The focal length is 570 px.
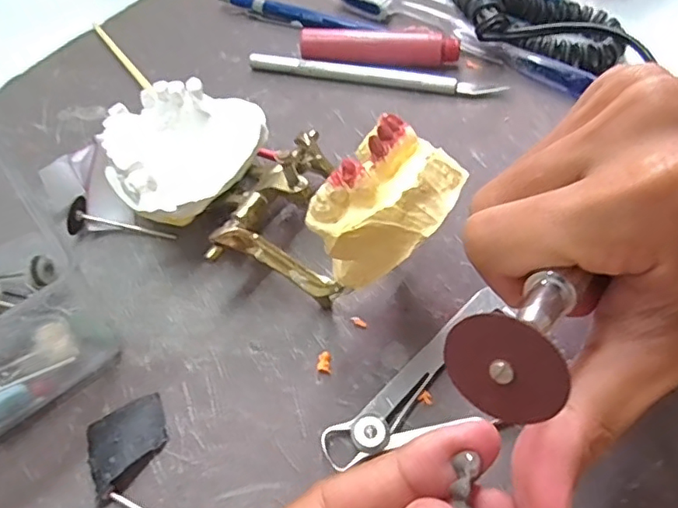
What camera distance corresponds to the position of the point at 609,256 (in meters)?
0.132

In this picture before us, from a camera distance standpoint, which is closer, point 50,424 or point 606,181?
point 606,181

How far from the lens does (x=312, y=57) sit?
1.042 feet

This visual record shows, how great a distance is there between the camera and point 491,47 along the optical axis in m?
0.317

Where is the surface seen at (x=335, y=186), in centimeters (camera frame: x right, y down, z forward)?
(-0.1, -2.1, 17.6)

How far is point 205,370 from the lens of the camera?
22.4cm

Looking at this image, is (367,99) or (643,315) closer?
(643,315)

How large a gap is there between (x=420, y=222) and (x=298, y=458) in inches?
3.76

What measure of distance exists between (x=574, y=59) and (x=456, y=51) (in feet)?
0.205

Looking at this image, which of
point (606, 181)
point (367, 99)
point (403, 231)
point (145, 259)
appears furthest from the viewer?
point (367, 99)

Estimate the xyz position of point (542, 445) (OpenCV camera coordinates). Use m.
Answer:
(0.047, 0.045, 0.131)

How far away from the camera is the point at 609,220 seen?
0.424 feet

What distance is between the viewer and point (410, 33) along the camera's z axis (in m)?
0.307

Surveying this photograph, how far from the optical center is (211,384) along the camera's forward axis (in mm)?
221

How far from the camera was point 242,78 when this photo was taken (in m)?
0.321

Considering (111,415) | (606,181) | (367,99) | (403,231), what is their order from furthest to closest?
(367,99), (111,415), (403,231), (606,181)

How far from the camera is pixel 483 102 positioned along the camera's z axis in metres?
0.300

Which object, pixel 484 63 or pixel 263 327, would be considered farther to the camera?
pixel 484 63

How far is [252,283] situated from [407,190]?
0.097m

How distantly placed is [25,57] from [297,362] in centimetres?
26.3

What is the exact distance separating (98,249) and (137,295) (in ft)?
0.107

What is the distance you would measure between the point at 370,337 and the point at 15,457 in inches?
5.37

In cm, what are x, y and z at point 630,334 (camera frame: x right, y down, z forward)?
(7.6, 2.1, 14.5)
